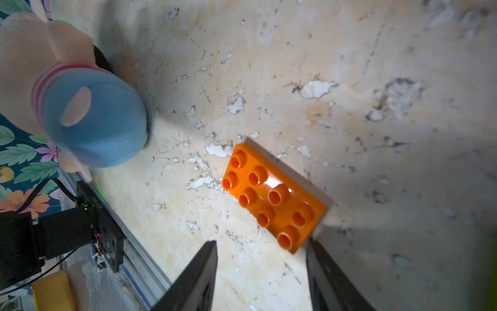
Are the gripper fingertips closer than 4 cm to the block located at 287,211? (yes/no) yes
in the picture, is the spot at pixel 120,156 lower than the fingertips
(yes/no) no
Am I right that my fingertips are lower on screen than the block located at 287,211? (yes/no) yes
